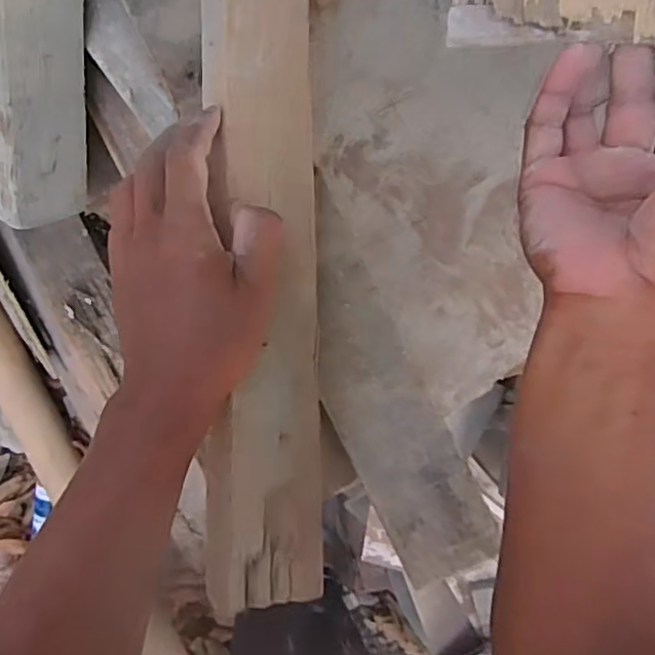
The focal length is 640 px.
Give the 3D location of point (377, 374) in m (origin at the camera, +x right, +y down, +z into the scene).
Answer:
(0.026, 0.025, 0.400)

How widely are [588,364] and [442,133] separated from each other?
304 mm

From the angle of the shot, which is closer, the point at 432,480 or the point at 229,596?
the point at 229,596

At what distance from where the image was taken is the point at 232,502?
33.4 centimetres

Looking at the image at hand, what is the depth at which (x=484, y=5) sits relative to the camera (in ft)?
0.980

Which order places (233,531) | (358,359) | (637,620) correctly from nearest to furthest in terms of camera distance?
1. (637,620)
2. (233,531)
3. (358,359)

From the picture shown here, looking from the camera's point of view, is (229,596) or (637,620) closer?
(637,620)

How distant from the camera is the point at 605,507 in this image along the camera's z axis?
28.4 centimetres

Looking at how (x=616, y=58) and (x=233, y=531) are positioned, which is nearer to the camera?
(x=616, y=58)

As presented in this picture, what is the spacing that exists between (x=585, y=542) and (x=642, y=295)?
3.93 inches

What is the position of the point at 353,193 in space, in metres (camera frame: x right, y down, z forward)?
(0.017, -0.104, 0.487)

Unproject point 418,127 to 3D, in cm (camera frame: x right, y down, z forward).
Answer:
(7.0, -16.5, 52.4)

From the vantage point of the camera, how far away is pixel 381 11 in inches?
20.43

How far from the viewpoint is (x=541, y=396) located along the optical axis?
0.948 feet

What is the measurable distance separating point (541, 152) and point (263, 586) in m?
0.255

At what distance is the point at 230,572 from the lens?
33.6 cm

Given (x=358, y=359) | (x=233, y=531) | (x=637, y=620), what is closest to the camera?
(x=637, y=620)

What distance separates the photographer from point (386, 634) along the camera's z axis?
1028mm

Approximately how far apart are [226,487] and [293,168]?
17.0cm

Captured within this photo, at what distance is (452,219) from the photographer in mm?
518

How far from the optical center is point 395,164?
1.665ft

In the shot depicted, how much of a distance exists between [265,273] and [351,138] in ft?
0.745

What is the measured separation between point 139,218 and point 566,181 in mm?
198
